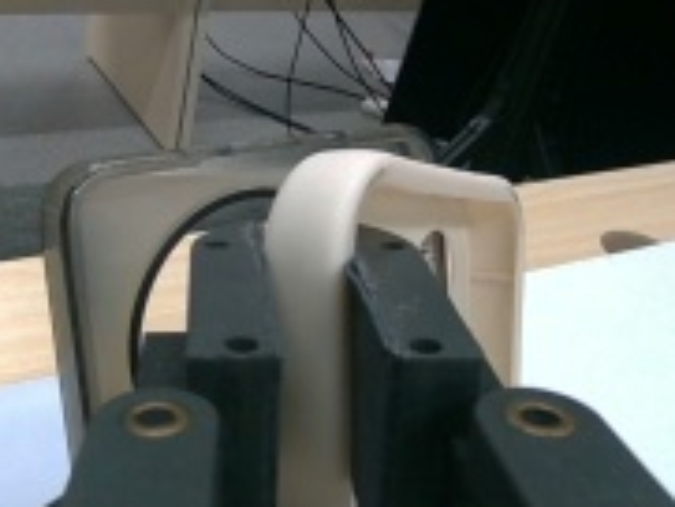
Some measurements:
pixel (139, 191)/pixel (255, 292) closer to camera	Pixel (255, 292)
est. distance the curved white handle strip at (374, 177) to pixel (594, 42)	1429 mm
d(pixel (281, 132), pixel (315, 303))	1837 mm
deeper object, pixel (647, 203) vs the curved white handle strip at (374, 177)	Pixel (647, 203)
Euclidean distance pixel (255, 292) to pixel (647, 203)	510 mm
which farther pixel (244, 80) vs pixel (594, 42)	Pixel (244, 80)
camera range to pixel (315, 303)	99 mm
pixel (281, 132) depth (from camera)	1907 mm
